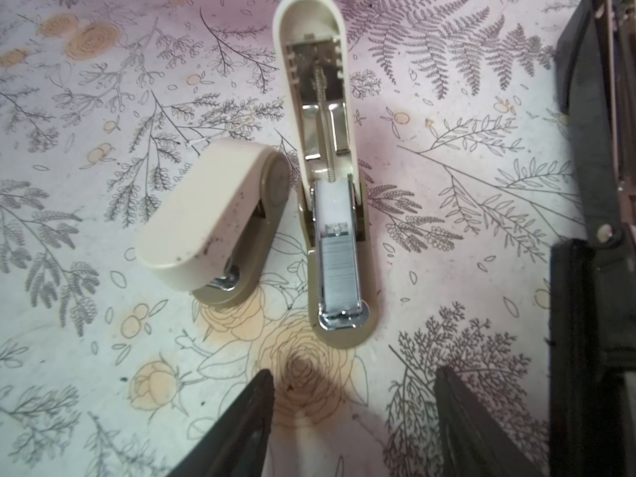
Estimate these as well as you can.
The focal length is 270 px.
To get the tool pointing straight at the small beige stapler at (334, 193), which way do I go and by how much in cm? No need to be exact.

left by 1, then up by 5

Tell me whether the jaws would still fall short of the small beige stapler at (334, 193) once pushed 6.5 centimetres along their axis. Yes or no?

No

